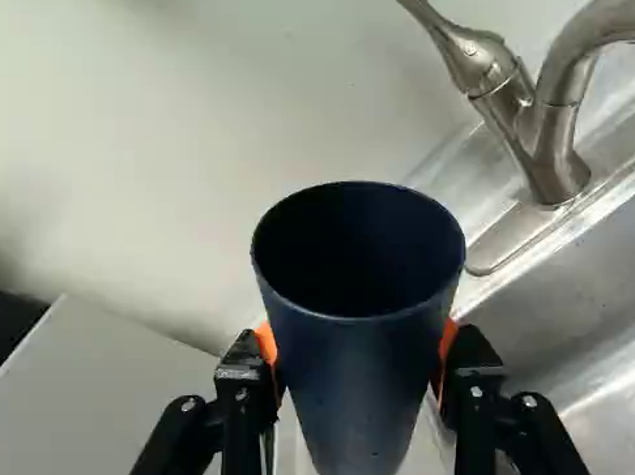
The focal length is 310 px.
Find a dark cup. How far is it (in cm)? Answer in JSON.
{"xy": [359, 260], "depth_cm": 16.7}
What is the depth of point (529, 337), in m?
0.373
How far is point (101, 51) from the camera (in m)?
0.295
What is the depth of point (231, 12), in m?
0.294
